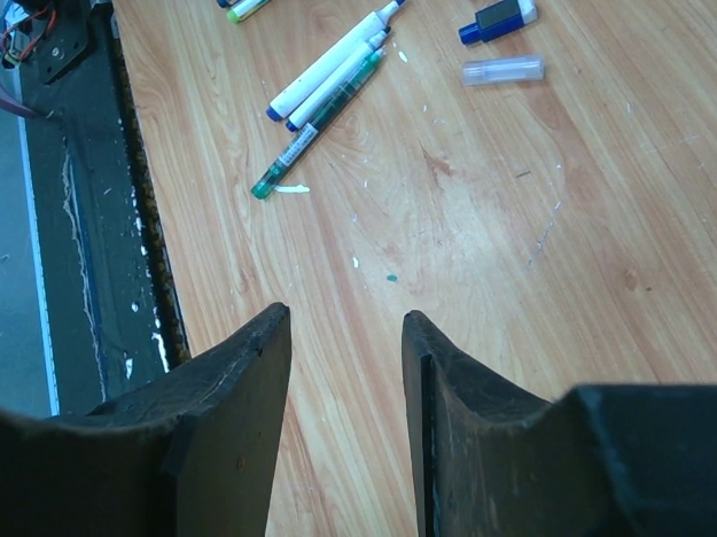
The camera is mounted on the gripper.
Q1. How far left or right should I steer the arm to line up with the white pen at x=367, y=46? Answer in a sentence.
A1. It comes to 0.7 cm right.

Q2. Relative to where the hand is now, is the green pen at x=330, y=109 left or right? Tell me briefly.
A2. Going by the photo, left.

Q3. Determine the axial distance between the fingertips and the white pen at x=367, y=46. Tell me briefly.
A3. About 20.6 cm along the axis.

